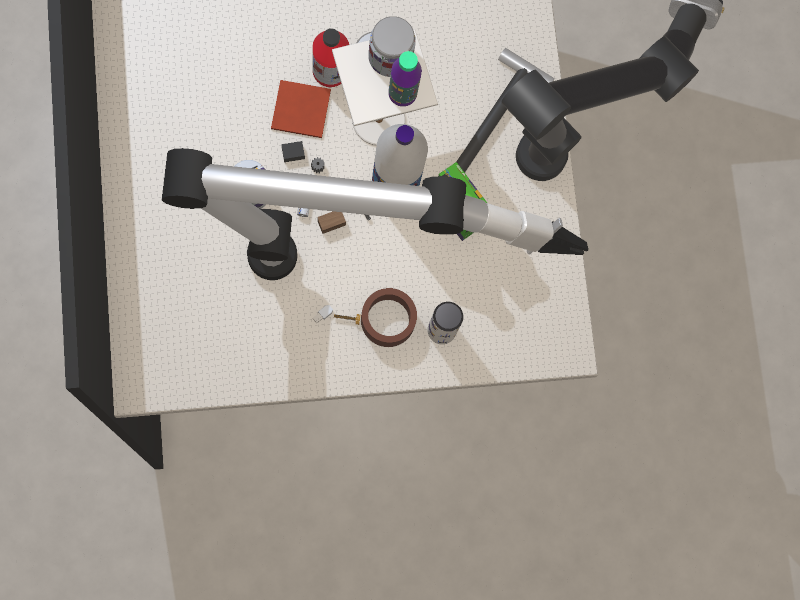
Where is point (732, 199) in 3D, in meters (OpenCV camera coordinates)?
(0.836, -0.253, 3.663)

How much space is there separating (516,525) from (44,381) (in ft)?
3.85

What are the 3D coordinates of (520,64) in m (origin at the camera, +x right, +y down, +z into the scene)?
(0.227, -0.444, 2.745)

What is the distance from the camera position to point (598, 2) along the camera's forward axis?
3.75m

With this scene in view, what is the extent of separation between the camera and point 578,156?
3662mm

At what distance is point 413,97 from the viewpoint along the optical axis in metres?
2.47

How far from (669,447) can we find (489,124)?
1161 millimetres

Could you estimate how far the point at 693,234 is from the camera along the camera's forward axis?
3.64 metres

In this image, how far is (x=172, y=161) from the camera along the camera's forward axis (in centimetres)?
219.6

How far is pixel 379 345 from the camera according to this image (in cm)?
264.0

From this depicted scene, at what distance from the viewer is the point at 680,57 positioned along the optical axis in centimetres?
235.4

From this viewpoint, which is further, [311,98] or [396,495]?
[396,495]

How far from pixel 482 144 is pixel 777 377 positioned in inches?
49.23

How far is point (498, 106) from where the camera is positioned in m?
2.73

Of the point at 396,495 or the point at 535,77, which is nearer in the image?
the point at 535,77

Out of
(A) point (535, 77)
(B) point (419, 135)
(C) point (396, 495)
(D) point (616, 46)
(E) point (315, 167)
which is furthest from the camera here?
(D) point (616, 46)

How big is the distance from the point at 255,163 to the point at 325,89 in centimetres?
23.7
